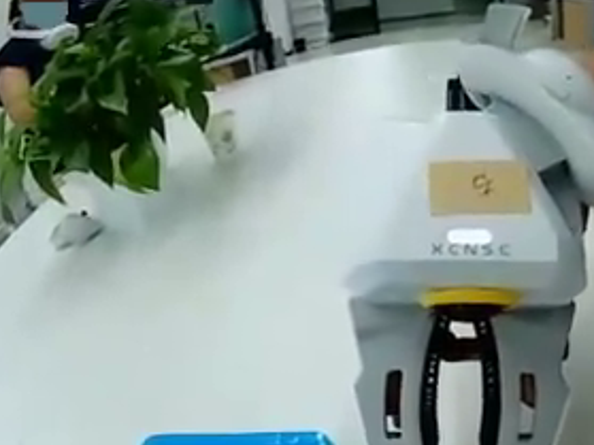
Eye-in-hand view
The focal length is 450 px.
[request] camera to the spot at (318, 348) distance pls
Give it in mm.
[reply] 336 millimeters
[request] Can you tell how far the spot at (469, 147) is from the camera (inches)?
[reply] 4 inches
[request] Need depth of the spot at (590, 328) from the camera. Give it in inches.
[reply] 10 inches
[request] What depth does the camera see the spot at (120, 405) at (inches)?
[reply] 14 inches
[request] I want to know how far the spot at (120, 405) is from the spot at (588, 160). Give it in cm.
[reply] 38 centimeters
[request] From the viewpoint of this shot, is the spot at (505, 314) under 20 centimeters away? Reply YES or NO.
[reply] YES
